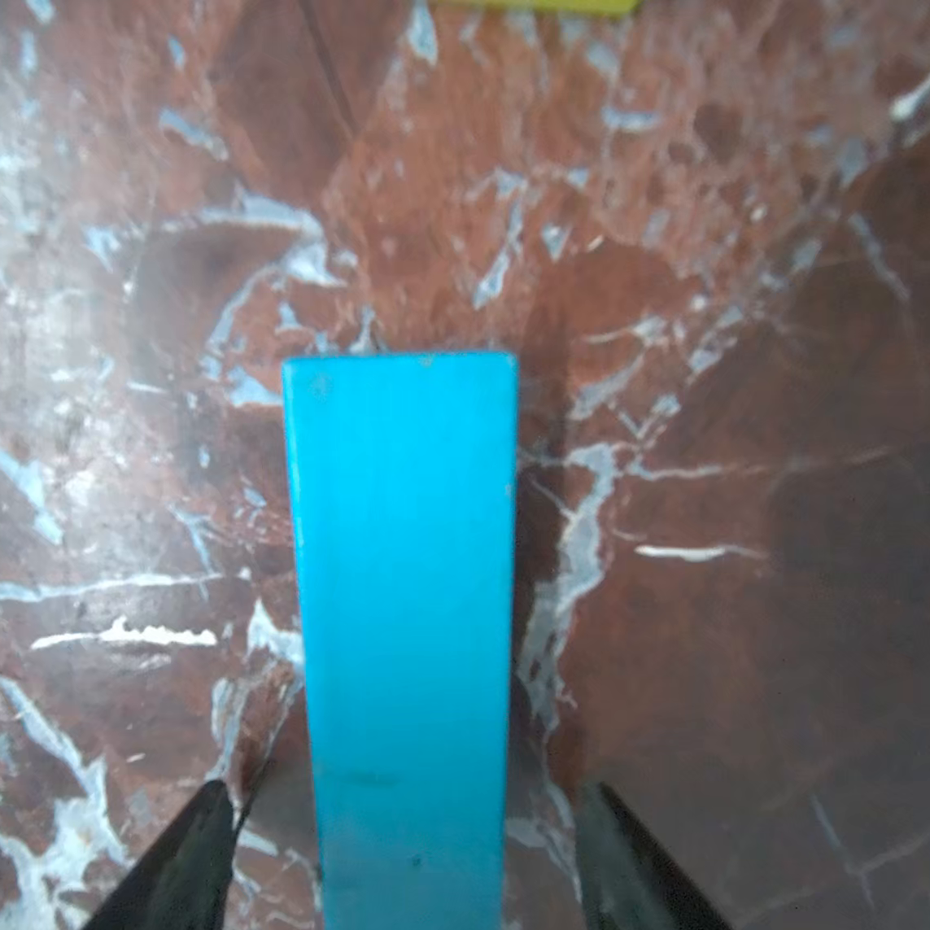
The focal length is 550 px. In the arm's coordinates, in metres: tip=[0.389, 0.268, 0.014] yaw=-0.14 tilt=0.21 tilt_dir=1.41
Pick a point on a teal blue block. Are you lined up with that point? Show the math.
Teal blue block: pixel (403, 644)
Spot straight below the gripper: (403, 805)
Offset right in the picture ≈ 0.000 m
Offset up in the picture ≈ 0.034 m
Picture right, in the arm's axes = (cos(yaw), sin(yaw)) = (cos(-0.14), sin(-0.14)) = (0.990, -0.140)
Picture up, in the arm's axes = (-sin(yaw), cos(yaw)) = (0.140, 0.990)
Move = offset right * picture right + offset up * picture up = 0.000 * (0.990, -0.140) + 0.034 * (0.140, 0.990) = (0.005, 0.034) m
New position = tip + move = (0.389, 0.268) + (0.005, 0.034) = (0.394, 0.302) m
Length of the move = sqrt(0.005^2 + 0.034^2) = 0.034 m
Lined up (within 0.02 m)? 0.034 >= 0.02, so no
